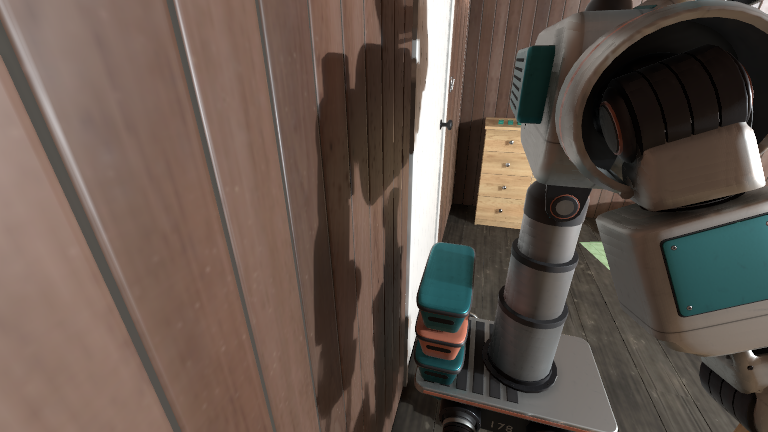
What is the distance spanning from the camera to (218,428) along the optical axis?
0.312 m

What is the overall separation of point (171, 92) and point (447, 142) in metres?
2.071

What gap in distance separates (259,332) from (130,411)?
5.52 inches

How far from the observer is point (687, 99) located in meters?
0.314

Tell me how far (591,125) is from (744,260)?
214 mm

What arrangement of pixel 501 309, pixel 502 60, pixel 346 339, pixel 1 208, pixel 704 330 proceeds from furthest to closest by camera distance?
1. pixel 502 60
2. pixel 501 309
3. pixel 346 339
4. pixel 704 330
5. pixel 1 208

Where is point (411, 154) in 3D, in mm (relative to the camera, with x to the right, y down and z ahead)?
(85, -191, 1019)

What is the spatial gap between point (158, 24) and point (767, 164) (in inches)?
150.59

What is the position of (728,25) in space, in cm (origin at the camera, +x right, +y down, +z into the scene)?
(35.3, -19.5, 33.7)

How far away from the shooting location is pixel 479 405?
2.704 ft

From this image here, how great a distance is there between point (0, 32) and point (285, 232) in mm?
267

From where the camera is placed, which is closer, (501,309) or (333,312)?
(333,312)

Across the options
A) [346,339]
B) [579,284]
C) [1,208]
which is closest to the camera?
[1,208]

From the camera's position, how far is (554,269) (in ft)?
2.314

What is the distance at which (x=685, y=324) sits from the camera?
350 mm

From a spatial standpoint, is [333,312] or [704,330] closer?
[704,330]

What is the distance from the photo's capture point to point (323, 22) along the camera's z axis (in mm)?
416

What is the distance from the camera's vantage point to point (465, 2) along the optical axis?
2.291 metres

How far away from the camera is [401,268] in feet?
3.657

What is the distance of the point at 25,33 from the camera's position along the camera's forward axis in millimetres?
152

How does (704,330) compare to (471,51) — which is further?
(471,51)

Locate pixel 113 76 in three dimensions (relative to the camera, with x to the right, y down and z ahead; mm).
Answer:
(-157, -81, 190)

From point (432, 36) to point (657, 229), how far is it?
3.562 ft
